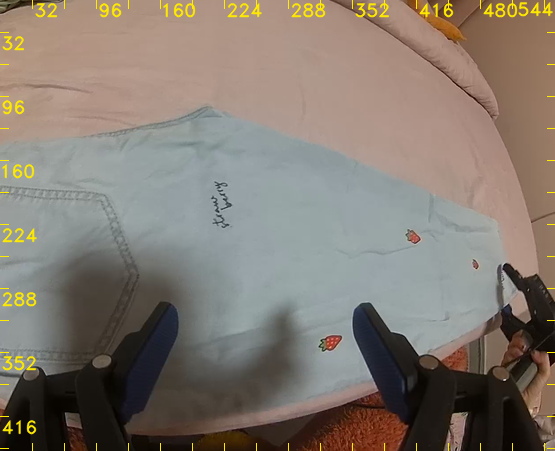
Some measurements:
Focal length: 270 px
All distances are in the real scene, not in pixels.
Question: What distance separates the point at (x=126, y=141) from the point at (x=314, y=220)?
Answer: 0.14 m

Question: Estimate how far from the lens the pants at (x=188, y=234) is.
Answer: 0.15 m

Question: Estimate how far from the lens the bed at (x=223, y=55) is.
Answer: 0.23 m

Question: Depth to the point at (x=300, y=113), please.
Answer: 0.24 m

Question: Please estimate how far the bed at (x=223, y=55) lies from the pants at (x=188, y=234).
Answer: 0.19 m

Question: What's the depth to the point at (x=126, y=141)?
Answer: 0.15 m

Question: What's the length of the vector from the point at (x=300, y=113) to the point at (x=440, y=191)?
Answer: 0.21 m

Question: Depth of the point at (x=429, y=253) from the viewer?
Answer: 0.24 m

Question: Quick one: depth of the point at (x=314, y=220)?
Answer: 0.19 m

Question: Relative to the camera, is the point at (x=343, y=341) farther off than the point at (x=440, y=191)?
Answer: Nope

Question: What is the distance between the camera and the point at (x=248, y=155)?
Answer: 0.19 m

